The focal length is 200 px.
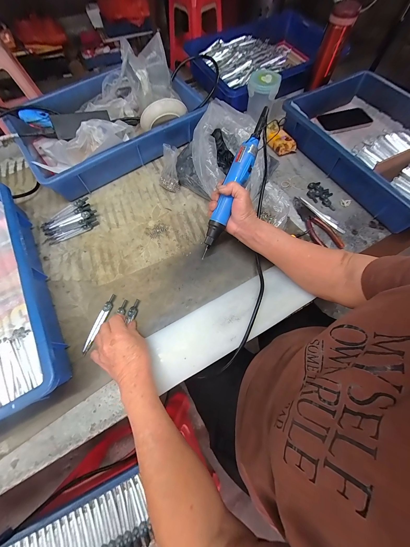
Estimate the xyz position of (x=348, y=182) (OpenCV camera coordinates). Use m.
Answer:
(0.321, -0.203, 0.451)

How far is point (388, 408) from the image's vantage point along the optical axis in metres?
0.169

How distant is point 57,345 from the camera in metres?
0.324

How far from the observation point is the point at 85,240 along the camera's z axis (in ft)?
1.474

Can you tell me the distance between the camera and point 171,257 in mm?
431

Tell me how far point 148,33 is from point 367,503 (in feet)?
7.951

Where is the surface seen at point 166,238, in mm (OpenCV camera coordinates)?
(-86, -77, 446)

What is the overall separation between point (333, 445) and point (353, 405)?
4.1 centimetres

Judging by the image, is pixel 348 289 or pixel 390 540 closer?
pixel 390 540

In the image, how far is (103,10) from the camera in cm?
152.4

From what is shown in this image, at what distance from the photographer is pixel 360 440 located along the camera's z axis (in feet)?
0.553

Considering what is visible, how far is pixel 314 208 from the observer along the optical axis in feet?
1.502

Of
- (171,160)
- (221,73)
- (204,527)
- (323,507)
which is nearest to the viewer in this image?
(323,507)

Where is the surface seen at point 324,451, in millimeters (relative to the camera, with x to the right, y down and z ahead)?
(110, 164, 186)

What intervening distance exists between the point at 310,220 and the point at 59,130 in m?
0.598

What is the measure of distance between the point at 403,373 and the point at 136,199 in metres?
0.534

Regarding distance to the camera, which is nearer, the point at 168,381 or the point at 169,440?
the point at 169,440

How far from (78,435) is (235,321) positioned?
30.1 centimetres

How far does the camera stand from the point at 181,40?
1.515 metres

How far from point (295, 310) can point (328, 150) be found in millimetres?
367

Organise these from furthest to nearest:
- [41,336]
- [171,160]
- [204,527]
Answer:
[171,160]
[41,336]
[204,527]

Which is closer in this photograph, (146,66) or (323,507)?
(323,507)

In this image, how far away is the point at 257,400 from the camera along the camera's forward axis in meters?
0.352
